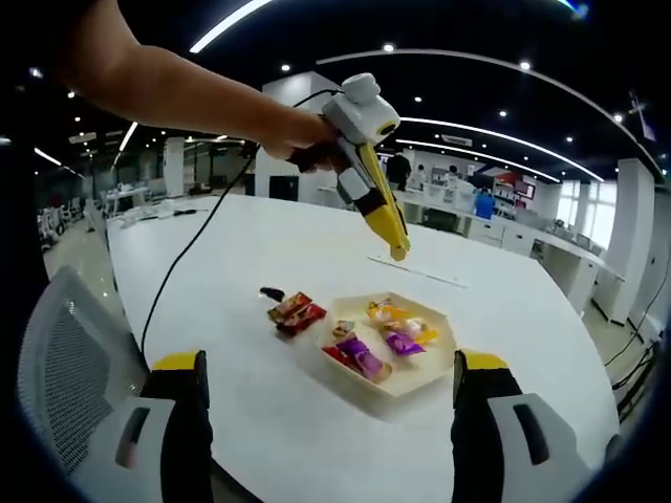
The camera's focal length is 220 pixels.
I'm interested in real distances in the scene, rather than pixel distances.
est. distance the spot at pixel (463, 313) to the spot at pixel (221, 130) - 0.52 meters
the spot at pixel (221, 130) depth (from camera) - 0.21 meters
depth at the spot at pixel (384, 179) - 0.26 meters
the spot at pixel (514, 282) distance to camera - 0.54 meters
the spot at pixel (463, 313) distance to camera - 0.39 meters
